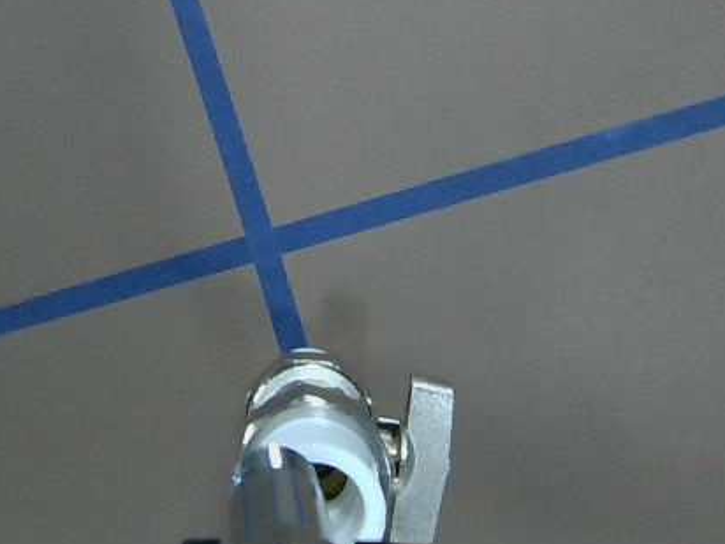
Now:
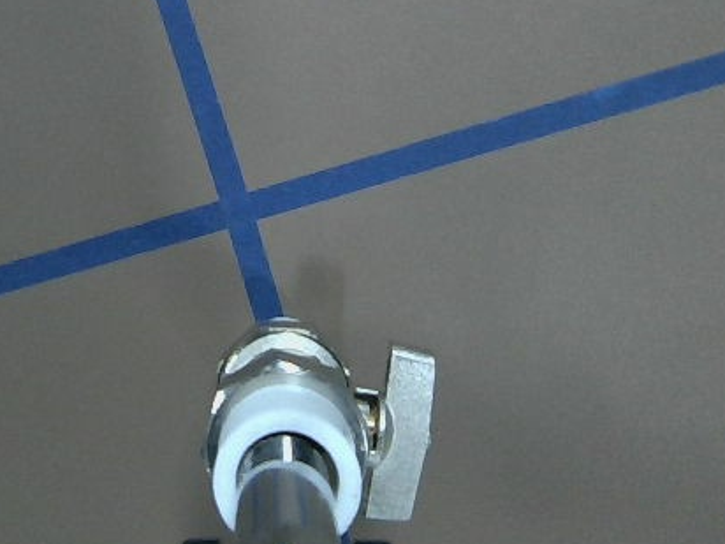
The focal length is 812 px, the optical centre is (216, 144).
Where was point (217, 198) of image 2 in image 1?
[243, 232]
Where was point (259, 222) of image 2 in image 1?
[284, 256]
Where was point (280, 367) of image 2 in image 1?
[307, 400]
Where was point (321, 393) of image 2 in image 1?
[346, 425]
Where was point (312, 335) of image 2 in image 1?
[335, 366]
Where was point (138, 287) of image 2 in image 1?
[168, 319]
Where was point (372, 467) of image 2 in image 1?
[395, 494]
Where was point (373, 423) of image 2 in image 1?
[396, 451]
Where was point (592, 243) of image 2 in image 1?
[604, 277]
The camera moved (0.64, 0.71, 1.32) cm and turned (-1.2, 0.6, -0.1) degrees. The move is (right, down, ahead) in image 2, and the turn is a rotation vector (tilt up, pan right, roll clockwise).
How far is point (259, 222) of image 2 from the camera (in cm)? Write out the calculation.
Same point in image 1: (284, 256)
Lens distortion: small
Without the rotation = (284, 256) rotated by (1.2, -0.6, 0.1) degrees = (275, 239)
Shift in y = 239 - 222 = 17 px
Pixels from centre = 239 - 144 = 95 px
Depth = (focal length × move down - pixels from centre × move ahead) / shift = (812 × 0.71 - 95 × 1.32) / 17 = (576.52 - 125.4) / 17 = 451.12 / 17 = 26.5 cm
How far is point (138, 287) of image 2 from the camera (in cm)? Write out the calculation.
Same point in image 1: (168, 319)
Lens distortion: small
Without the rotation = (168, 319) rotated by (1.2, -0.6, 0.1) degrees = (159, 301)
Shift in x = 159 - 138 = 21 px
Pixels from centre = 159 - 216 = -57 px
Depth = (focal length × move right - pixels from centre × move ahead) / shift = (812 × 0.64 - (-57) × 1.32) / 21 = (519.68 - (-75.24)) / 21 = 594.92 / 21 = 28.3 cm
